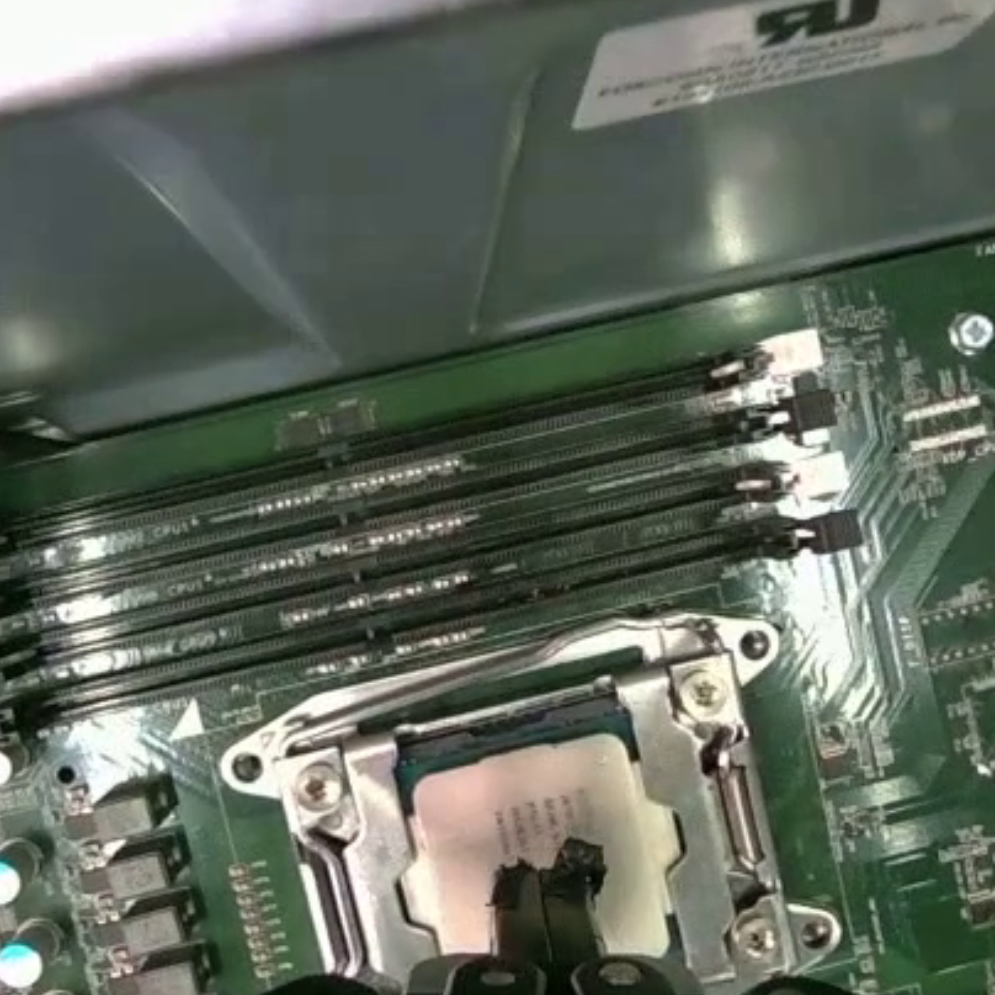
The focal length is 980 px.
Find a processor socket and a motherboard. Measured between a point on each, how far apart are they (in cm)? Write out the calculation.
Processor socket: pixel (609, 737), depth ≈ 17.2 cm
Motherboard: pixel (6, 799), depth ≈ 17.5 cm
Gap in the image plane ≈ 10.9 cm
Depth gap = 17.5 - 17.2 = 0.3 cm
Total distance = sqrt(gap in the image plane^2 + depth gap^2) = sqrt(10.9^2 + 0.3^2) = 10.9 cm
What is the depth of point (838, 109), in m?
0.084
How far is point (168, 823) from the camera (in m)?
0.176
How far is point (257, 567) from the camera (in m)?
0.174
